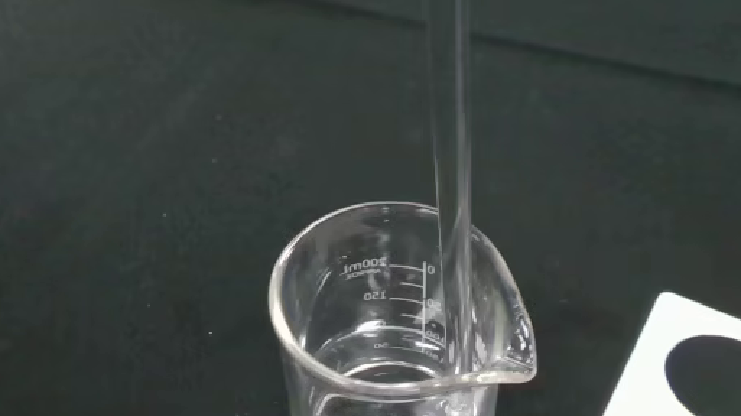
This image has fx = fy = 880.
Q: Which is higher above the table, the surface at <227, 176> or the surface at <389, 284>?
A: the surface at <389, 284>
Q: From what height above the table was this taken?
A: 29.2cm
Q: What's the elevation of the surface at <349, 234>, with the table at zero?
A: 9.0cm
